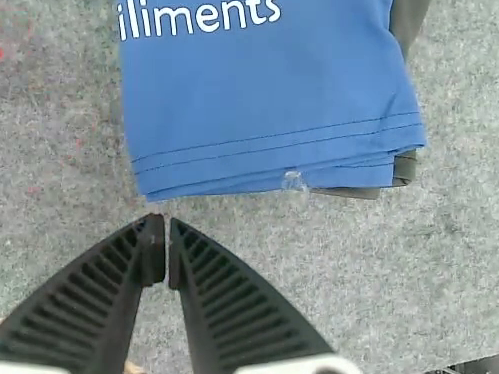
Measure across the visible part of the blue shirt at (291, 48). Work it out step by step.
Physical size ≈ 14.0 cm
Endpoints: (122, 59), (396, 42)
Size in pixels = √((396 − 122)² + (59 − 42)²) = 275 px
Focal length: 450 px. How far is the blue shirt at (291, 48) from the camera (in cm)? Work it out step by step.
Depth = focal length × physical size ÷ size in pixels = 450 × 14.0 ÷ 275 = 22.9 cm
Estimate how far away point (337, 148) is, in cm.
23.3
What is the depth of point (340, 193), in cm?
25.8
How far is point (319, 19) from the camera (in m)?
0.231
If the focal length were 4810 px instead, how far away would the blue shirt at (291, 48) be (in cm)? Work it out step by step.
Depth = focal length × physical size ÷ size in pixels = 4810 × 14.0 ÷ 275 = 244.9 cm
